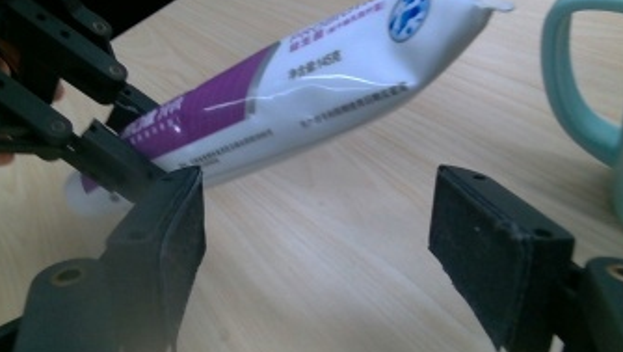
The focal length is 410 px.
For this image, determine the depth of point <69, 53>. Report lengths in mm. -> It's roughly 153 millimetres from the lens.
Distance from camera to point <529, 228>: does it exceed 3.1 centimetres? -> yes
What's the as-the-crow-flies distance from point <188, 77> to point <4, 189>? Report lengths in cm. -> The distance is about 19.0 centimetres.
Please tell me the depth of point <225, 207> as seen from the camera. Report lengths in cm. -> Approximately 24.7 centimetres.
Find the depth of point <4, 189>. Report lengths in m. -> The camera is 0.336 metres from point <4, 189>.
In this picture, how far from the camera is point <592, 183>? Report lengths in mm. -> Somewhere near 197 millimetres.
